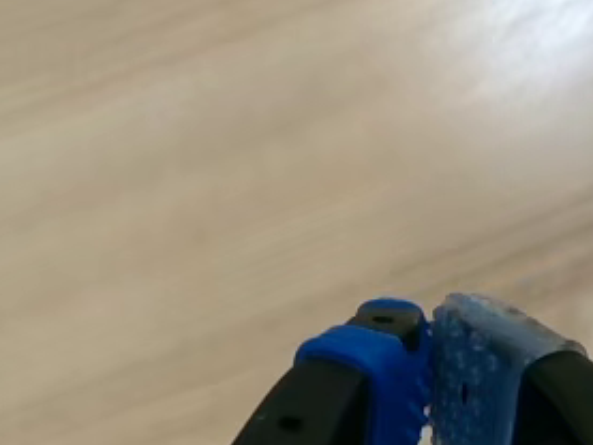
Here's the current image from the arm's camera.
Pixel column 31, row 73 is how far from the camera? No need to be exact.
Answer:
Maybe 0.21 m.
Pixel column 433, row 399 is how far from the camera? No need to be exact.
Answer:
Maybe 0.12 m.
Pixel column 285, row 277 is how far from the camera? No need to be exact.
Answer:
Maybe 0.19 m.
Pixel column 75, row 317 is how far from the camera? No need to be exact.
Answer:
Maybe 0.19 m.
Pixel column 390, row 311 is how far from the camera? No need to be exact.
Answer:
Maybe 0.12 m.
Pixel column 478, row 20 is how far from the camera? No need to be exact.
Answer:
Maybe 0.20 m.
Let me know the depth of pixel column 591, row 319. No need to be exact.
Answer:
0.18 m from the camera.
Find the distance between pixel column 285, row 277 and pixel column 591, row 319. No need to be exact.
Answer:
Somewhere around 0.07 m.
